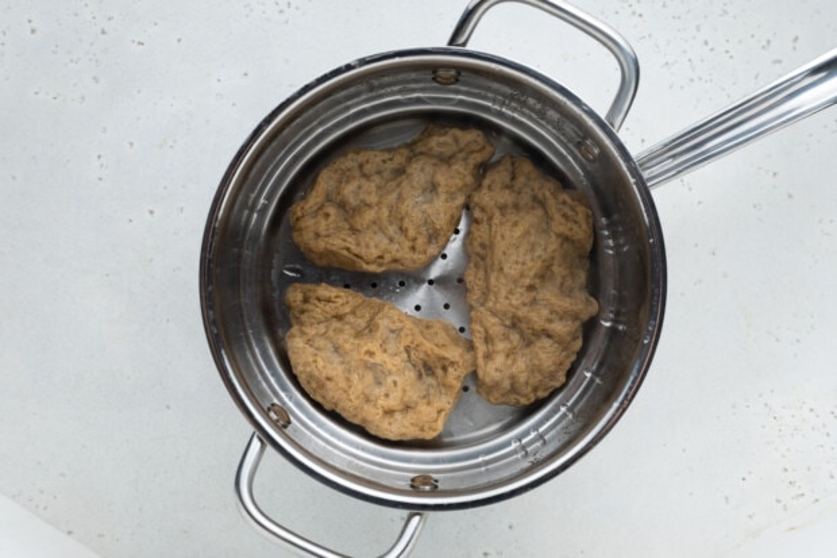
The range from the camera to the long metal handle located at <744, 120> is 19.7 inches.
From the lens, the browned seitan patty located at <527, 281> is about 22.1 inches away.
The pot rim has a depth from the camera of 20.7 inches.
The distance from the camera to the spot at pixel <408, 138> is 23.2 inches.
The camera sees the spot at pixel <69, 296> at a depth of 24.3 inches.
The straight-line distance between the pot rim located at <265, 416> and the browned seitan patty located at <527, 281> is 5.6 inches.
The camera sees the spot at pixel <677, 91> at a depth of 24.4 inches.
